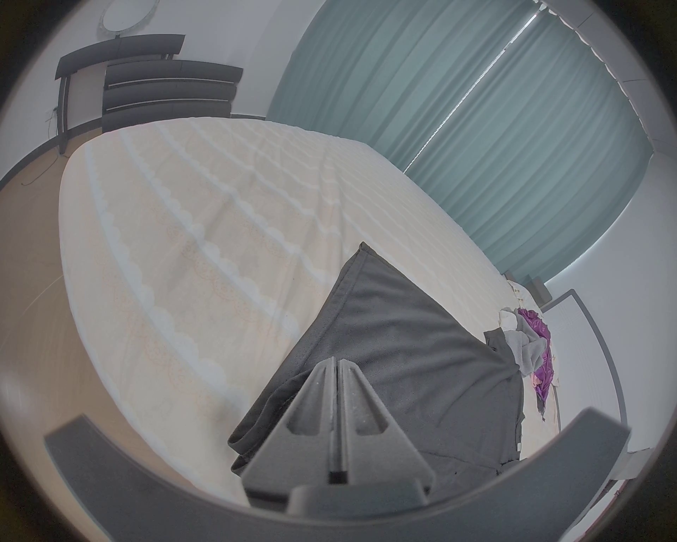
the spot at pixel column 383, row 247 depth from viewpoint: 34.0 cm
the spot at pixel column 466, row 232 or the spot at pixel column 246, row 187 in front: the spot at pixel column 246, row 187
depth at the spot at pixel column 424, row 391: 18.2 cm
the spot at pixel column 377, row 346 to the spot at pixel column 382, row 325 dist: 3.0 cm
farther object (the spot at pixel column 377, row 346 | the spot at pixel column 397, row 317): the spot at pixel column 397, row 317
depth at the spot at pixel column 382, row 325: 21.2 cm
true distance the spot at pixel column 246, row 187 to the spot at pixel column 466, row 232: 172.3 cm
